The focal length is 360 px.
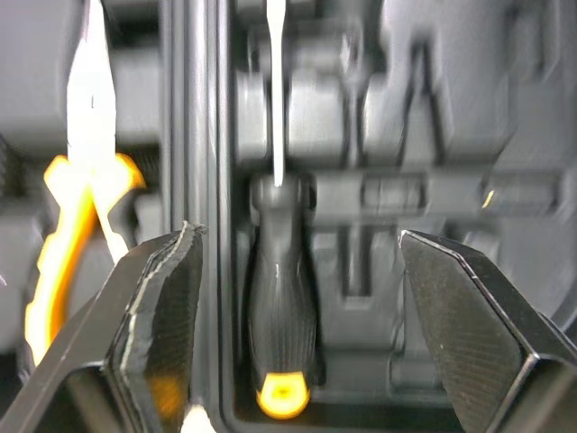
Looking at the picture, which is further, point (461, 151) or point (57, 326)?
point (57, 326)

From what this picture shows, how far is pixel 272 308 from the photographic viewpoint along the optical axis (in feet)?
0.431

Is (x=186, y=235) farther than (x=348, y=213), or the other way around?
(x=348, y=213)

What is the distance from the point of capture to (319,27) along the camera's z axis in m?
0.137

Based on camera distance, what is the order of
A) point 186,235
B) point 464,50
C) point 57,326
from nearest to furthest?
1. point 186,235
2. point 464,50
3. point 57,326

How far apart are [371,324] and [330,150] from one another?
0.222 ft

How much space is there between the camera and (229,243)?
0.437 feet

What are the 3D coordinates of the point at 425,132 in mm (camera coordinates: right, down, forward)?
(52, -31, 132)

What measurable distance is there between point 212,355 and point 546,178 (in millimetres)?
142

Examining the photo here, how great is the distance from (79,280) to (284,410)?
0.099m

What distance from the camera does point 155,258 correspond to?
0.242ft

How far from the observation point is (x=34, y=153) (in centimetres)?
15.3

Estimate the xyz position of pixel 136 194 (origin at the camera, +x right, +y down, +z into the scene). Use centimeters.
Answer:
(-5.9, -0.8, 14.0)

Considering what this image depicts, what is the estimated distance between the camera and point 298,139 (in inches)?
5.23

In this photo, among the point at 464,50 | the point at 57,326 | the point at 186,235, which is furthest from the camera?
the point at 57,326

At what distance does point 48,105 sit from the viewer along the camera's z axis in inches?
5.67

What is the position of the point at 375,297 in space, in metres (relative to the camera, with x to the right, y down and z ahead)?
(0.033, 0.031, 0.134)

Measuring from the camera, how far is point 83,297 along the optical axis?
0.487 ft

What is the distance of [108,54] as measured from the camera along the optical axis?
0.461 ft

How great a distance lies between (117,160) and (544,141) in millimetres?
163

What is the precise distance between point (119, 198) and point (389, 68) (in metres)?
0.113

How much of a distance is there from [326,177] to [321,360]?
2.86 inches
